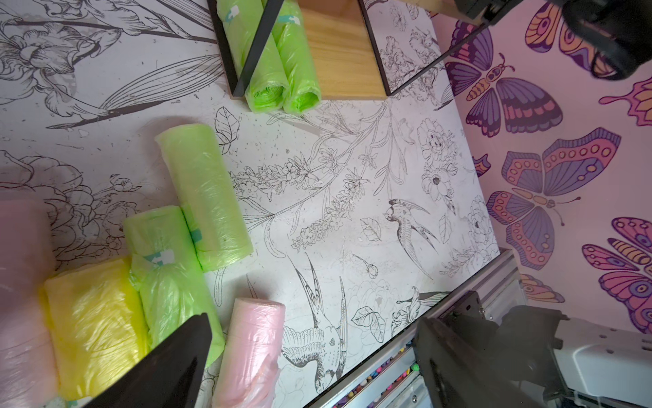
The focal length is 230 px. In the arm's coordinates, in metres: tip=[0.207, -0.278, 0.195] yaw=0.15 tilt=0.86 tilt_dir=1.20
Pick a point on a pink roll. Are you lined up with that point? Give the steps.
Pink roll: at (248, 377)
Where the gripper would land if lowered vertically: (230, 288)
Offset right in the image ≈ 0.011 m
Offset up in the image ≈ -0.065 m
Image right, in the arm's axes = (cos(yaw), sin(yaw)) = (cos(0.15), sin(0.15)) = (0.989, 0.149)
Image up, in the arm's axes = (-sin(yaw), cos(yaw)) = (-0.149, 0.989)
Move = offset right · image right + offset up · image up = 0.011 · (0.989, 0.149) + (-0.065) · (-0.149, 0.989) = (0.021, -0.063) m
Target = tip + move = (0.207, -0.278) + (0.021, -0.063) = (0.228, -0.341) m
Length of the move = √(0.021² + (-0.063)²) = 0.066 m
Lined up (within 0.02 m)? 0.066 ≥ 0.02, so no
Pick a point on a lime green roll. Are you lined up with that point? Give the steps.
Lime green roll: at (263, 99)
Where the gripper would land if lowered vertically: (230, 288)
Offset right in the image ≈ 0.013 m
Offset up in the image ≈ 0.205 m
Image right, in the arm's axes = (cos(yaw), sin(yaw)) = (cos(0.15), sin(0.15)) = (0.989, 0.149)
Image up, in the arm's axes = (-sin(yaw), cos(yaw)) = (-0.149, 0.989)
Move = offset right · image right + offset up · image up = 0.013 · (0.989, 0.149) + 0.205 · (-0.149, 0.989) = (-0.018, 0.205) m
Target = tip + move = (0.207, -0.278) + (-0.018, 0.205) = (0.189, -0.073) m
Length of the move = √((-0.018)² + 0.205²) = 0.206 m
Lined up (within 0.02 m)? 0.206 ≥ 0.02, so no
